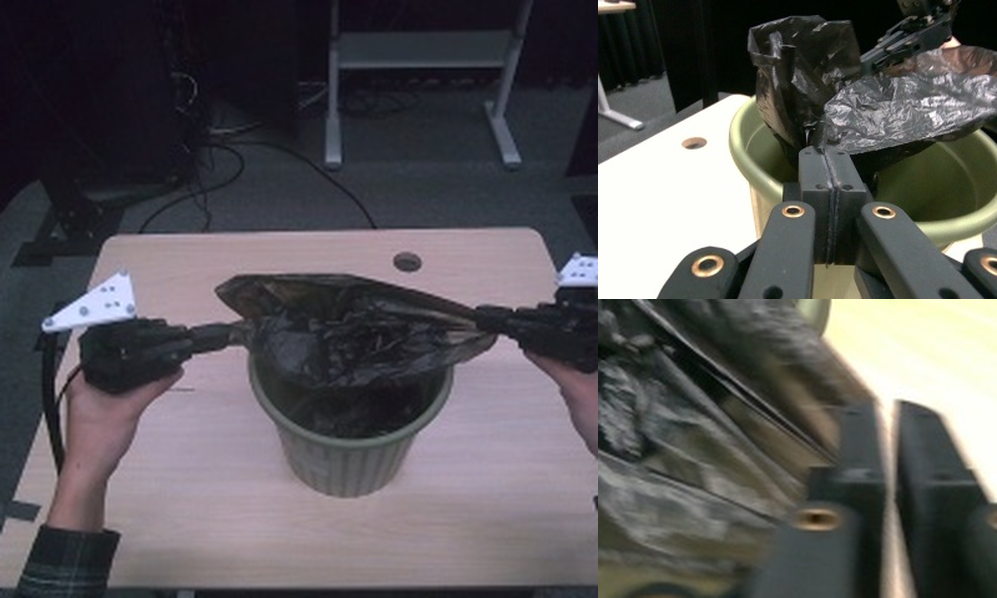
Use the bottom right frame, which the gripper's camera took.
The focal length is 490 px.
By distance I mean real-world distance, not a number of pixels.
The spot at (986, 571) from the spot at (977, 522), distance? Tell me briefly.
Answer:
Roughly 9 mm in a straight line.
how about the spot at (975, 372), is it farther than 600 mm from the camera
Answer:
no
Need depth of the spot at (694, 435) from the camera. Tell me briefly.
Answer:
The depth is 126 mm.
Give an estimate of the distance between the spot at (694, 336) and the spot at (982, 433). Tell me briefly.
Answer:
Looks like 280 mm.
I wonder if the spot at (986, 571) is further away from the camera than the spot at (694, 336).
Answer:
no
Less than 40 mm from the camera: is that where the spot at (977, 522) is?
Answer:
no
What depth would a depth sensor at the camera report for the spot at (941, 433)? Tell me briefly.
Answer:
Roughly 94 mm.
